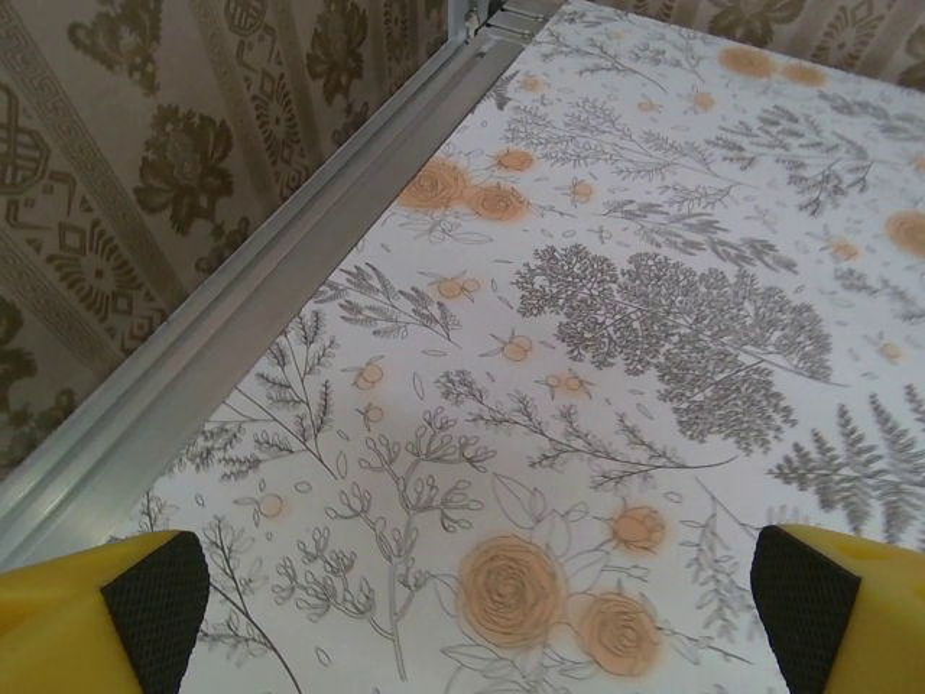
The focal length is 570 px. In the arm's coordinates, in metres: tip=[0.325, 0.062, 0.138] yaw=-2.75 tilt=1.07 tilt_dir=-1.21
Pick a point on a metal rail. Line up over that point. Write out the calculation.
Metal rail: at (247, 333)
Where the gripper would land: (456, 654)
Error right in the image: about -0.100 m
Error up in the image: about 0.135 m
Image right, in the arm's axes = (cos(yaw), sin(yaw)) = (cos(-2.75), sin(-2.75)) = (-0.924, -0.382)
Image up, in the arm's axes = (-sin(yaw), cos(yaw)) = (0.382, -0.924)
Move = error right * image right + error up * image up = -0.100 * (-0.924, -0.382) + 0.135 * (0.382, -0.924) = (0.144, -0.087) m
Target = tip + move = (0.325, 0.062) + (0.144, -0.087) = (0.469, -0.025) m
Length of the move = sqrt(0.144^2 + (-0.087)^2) = 0.168 m
Lined up before moving (within 0.02 m)? 0.168 >= 0.02, so no
